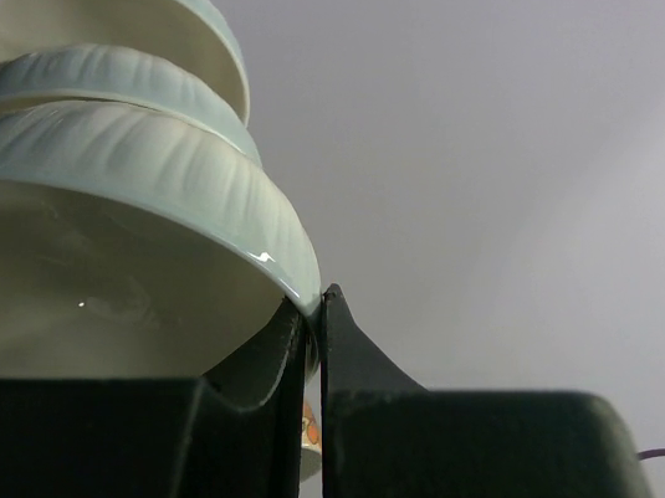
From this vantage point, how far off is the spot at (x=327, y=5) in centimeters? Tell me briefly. About 49.3 cm from the camera.
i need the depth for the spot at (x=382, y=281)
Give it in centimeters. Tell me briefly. About 56.1 cm from the camera.
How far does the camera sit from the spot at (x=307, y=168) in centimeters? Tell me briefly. I'd say 52.7 cm.
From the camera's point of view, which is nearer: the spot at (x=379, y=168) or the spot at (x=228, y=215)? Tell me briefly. The closer one is the spot at (x=228, y=215).
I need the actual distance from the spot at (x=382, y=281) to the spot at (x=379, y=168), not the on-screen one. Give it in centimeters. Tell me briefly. Approximately 12.9 cm.
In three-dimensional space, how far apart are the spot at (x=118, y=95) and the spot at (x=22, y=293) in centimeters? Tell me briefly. Estimated: 7.4 cm.
